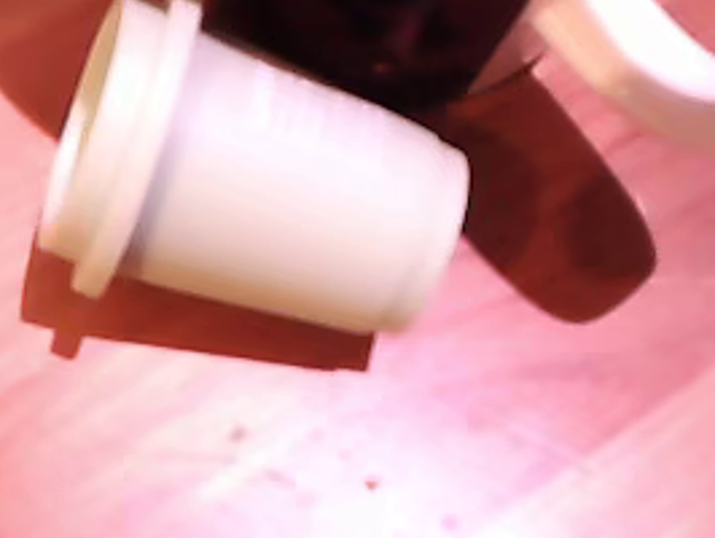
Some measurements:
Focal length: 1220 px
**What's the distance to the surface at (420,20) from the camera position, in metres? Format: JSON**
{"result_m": 0.150}

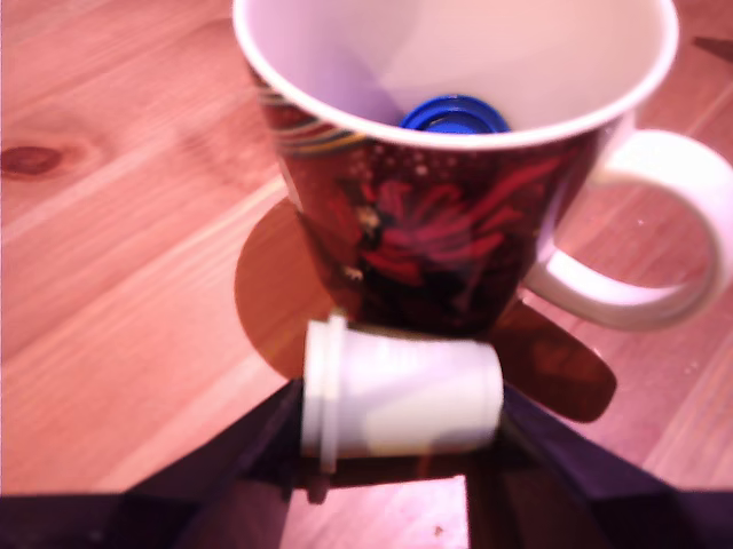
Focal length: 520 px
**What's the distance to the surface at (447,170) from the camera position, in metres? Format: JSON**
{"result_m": 0.085}

